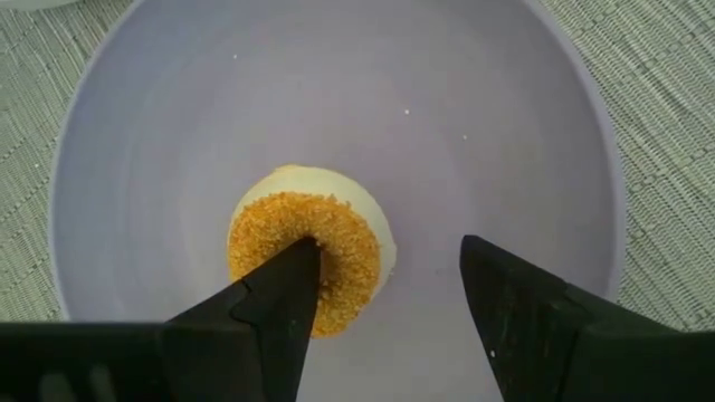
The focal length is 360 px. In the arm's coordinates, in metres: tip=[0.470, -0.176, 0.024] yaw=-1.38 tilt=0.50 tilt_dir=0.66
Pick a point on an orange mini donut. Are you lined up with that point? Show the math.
Orange mini donut: pixel (349, 248)
Going straight down, the gripper lands at: (391, 263)
Offset right in the picture ≈ -0.009 m
Offset up in the picture ≈ 0.004 m
Picture right, in the arm's axes = (cos(yaw), sin(yaw)) = (cos(-1.38), sin(-1.38)) = (0.190, -0.982)
Picture up, in the arm's axes = (-sin(yaw), cos(yaw)) = (0.982, 0.190)
Move = offset right × picture right + offset up × picture up = -0.009 × (0.190, -0.982) + 0.004 × (0.982, 0.190) = (0.002, 0.010) m
Goal = tip + move = (0.470, -0.176) + (0.002, 0.010) = (0.472, -0.166) m
Length of the move = √(0.002² + 0.010²) = 0.010 m
Lined up (within 0.02 m)? 0.010 < 0.02, so yes
